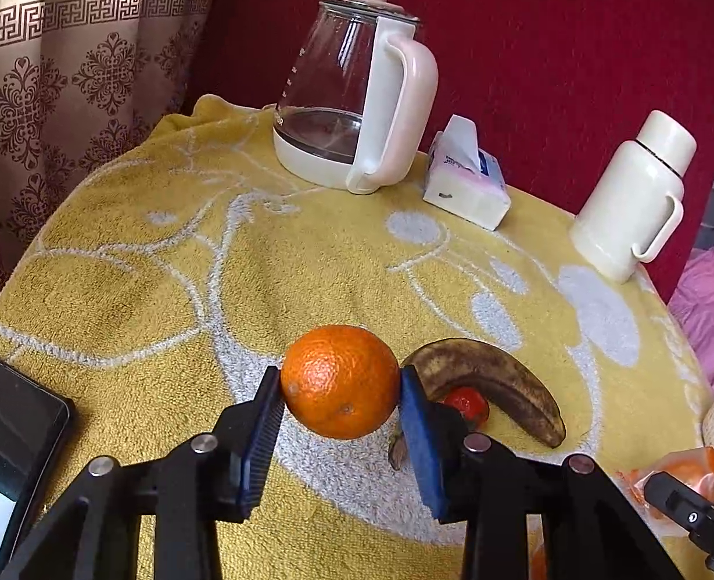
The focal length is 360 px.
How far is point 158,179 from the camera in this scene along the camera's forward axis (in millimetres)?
261

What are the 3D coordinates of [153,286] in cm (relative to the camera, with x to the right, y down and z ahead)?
(-12.4, -0.2, 19.4)

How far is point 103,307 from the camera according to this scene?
170mm

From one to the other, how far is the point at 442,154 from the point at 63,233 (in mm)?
359

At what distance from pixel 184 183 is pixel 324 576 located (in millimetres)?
295

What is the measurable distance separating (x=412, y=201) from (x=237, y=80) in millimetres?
729

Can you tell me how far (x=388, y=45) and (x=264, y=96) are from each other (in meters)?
0.712

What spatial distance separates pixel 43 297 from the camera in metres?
0.153

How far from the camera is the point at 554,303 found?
1.004ft

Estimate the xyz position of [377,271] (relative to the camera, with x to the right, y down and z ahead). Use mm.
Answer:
(15, -14, 260)

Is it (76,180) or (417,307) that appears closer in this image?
(417,307)

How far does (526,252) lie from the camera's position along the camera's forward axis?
363mm

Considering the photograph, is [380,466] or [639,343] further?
[639,343]

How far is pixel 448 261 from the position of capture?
29.1 cm

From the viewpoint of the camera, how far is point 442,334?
241 millimetres

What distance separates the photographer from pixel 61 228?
183 mm

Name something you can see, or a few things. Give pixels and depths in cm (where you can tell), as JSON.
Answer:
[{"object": "yellow towel", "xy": [170, 307], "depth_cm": 18.5}, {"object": "blackened banana", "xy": [495, 377], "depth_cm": 19.7}, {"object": "tissue pack", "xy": [466, 185], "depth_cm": 35.1}, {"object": "small red fruit", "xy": [466, 403]}, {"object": "glass kettle", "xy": [356, 92]}, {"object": "cream thermos", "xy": [635, 203], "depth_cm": 34.9}]

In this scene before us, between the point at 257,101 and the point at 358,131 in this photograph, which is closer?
the point at 358,131
